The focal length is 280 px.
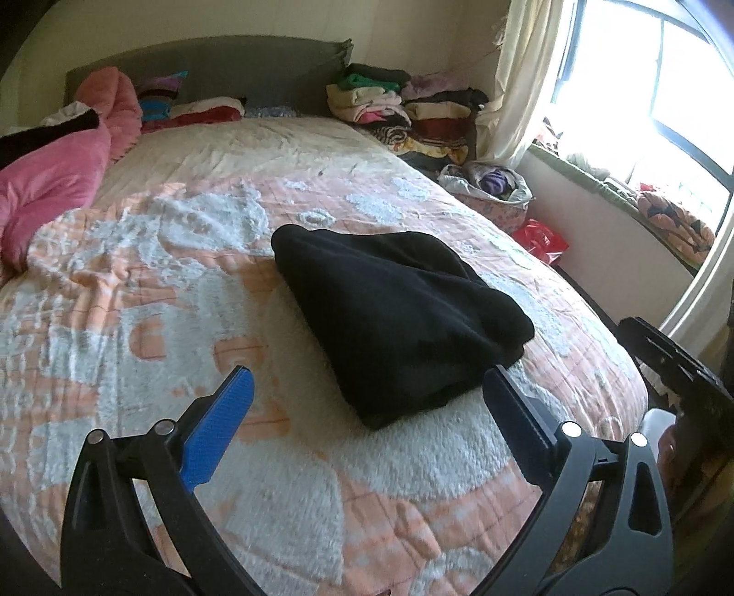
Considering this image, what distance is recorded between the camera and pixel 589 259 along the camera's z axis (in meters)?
1.269

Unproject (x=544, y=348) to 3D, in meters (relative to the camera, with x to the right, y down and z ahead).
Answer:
(0.229, 0.072, 0.308)

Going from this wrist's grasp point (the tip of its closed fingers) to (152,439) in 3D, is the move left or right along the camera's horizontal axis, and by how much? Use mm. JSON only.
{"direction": "left", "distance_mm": 60}

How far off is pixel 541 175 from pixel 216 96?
213.1cm

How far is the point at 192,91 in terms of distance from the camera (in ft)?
3.785

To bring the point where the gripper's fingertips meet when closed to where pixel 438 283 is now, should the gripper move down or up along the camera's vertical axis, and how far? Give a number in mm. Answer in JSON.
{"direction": "up", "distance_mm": 44}

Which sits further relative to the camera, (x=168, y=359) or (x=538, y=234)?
(x=538, y=234)

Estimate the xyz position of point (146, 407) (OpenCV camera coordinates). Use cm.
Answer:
(-18.1, 9.5, 16.6)

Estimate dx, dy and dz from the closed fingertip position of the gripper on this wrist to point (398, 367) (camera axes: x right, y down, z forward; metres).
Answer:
(0.022, 0.016, 0.056)

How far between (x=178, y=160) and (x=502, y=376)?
0.935m

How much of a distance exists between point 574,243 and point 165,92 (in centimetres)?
257.3

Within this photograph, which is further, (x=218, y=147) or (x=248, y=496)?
(x=218, y=147)

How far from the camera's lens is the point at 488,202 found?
135.6 cm

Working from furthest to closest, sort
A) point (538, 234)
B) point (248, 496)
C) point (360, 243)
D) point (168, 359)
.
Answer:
point (538, 234) > point (360, 243) > point (168, 359) > point (248, 496)

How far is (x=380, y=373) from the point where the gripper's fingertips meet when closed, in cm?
5.9

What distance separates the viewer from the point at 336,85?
1.528 m

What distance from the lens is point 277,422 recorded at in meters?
0.193

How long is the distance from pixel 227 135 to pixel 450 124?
136.4 centimetres

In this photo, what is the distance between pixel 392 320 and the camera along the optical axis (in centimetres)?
21.4

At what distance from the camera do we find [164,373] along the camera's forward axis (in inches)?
7.65

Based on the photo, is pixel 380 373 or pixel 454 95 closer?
pixel 380 373

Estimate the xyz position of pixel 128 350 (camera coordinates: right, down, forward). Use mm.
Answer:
(-229, 56, 196)

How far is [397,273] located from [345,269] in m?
0.054

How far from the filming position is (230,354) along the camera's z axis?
23.0 cm

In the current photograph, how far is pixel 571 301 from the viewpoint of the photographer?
42.2 cm

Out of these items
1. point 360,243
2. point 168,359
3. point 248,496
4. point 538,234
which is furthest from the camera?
point 538,234

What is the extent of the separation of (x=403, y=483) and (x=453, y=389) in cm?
9.3
